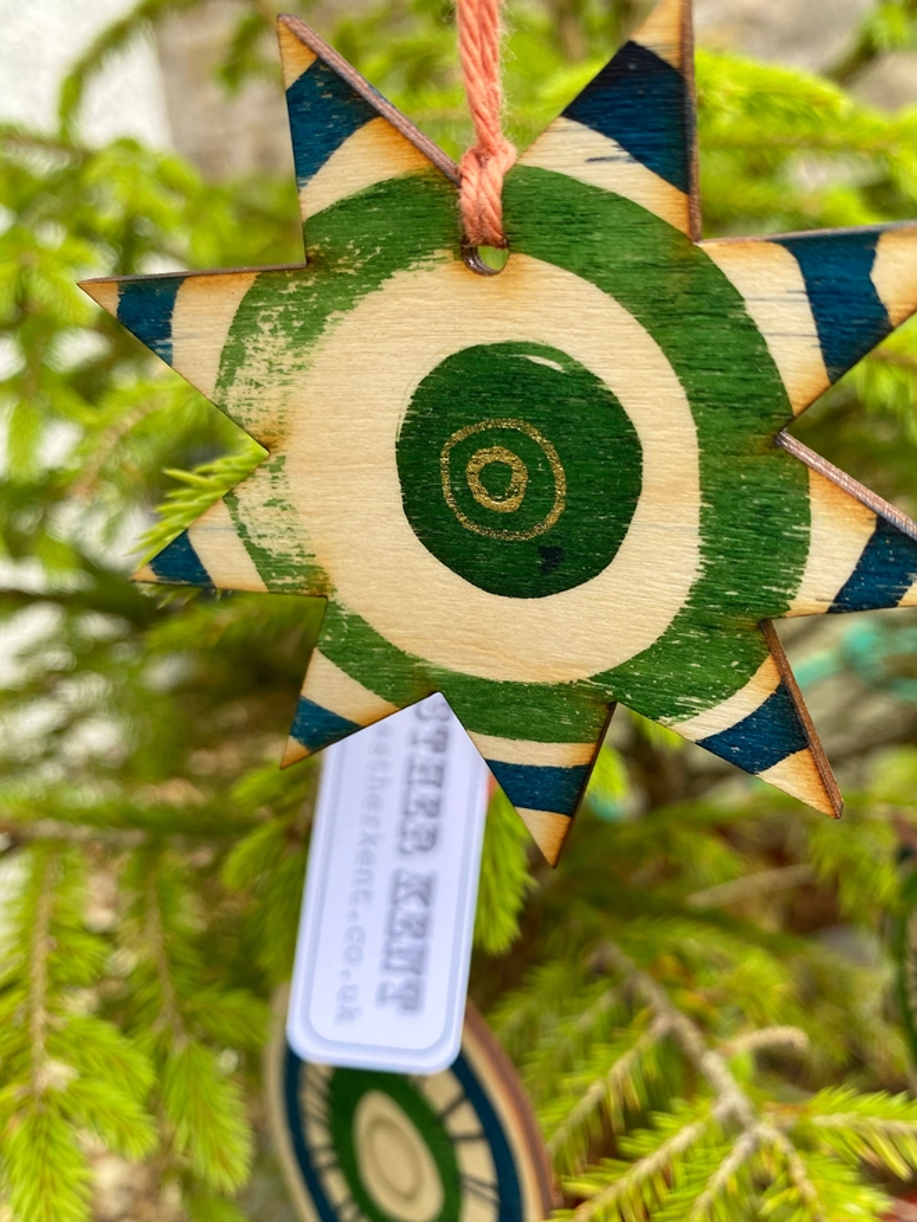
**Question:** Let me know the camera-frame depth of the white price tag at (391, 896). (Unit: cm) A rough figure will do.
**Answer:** I'd estimate 14 cm.

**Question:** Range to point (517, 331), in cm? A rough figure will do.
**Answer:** It's about 10 cm away.

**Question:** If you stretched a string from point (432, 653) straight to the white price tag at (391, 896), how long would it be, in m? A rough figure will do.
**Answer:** I'd say 0.04 m.

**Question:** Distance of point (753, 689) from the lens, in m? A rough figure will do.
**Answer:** Point (753, 689) sits about 0.10 m away.

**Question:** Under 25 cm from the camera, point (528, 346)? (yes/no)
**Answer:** Yes

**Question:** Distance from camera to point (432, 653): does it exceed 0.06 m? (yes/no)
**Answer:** Yes

